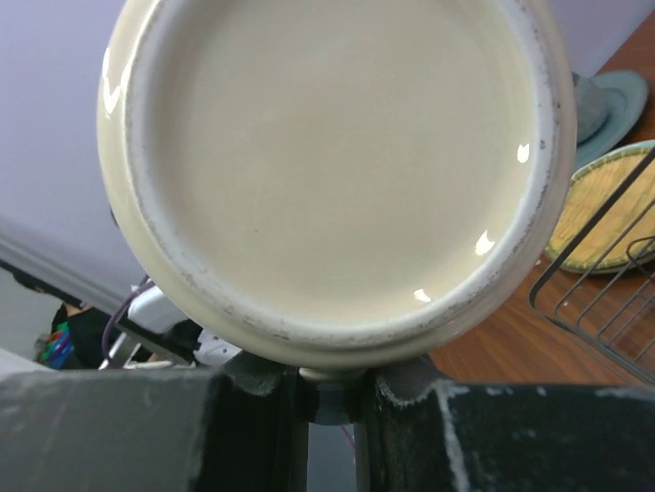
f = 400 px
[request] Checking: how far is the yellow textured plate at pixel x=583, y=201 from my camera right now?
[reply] 54.1 cm
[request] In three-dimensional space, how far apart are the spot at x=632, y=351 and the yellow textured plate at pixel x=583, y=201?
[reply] 21.8 cm
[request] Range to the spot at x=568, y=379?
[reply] 3.3 cm
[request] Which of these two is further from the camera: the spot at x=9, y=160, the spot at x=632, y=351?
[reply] The spot at x=9, y=160
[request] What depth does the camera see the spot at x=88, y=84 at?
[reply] 62.8 cm
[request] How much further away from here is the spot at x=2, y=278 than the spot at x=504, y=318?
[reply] 197.0 cm
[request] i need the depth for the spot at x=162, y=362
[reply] 56.5 cm
